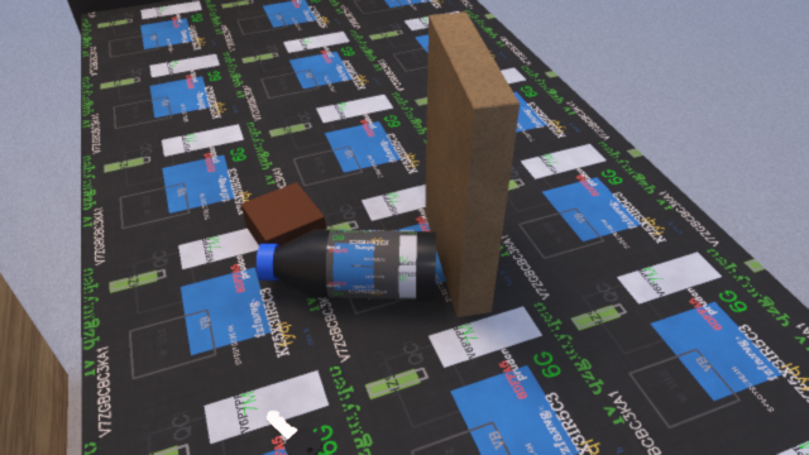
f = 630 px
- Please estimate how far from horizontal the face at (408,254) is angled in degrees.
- 26°
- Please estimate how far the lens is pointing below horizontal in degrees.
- 44°
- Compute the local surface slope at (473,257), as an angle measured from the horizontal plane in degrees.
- 90°
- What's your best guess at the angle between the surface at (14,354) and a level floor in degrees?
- 90°
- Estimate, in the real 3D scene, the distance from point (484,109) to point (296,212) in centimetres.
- 23.9cm
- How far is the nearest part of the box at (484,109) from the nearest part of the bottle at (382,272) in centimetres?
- 0.5cm
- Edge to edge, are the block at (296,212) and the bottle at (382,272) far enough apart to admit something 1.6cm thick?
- no
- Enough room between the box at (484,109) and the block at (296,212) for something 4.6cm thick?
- yes
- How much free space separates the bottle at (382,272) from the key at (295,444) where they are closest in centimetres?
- 9.6cm
